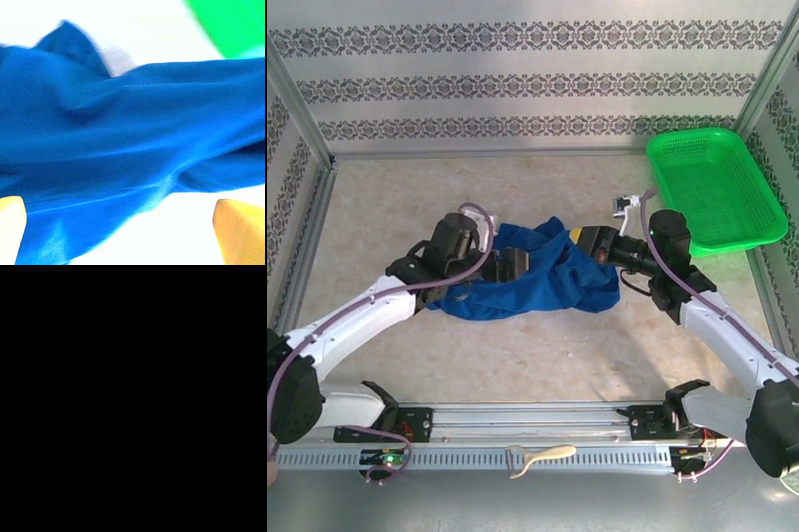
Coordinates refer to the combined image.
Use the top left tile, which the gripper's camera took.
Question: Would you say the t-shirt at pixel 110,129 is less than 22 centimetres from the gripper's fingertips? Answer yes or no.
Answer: yes

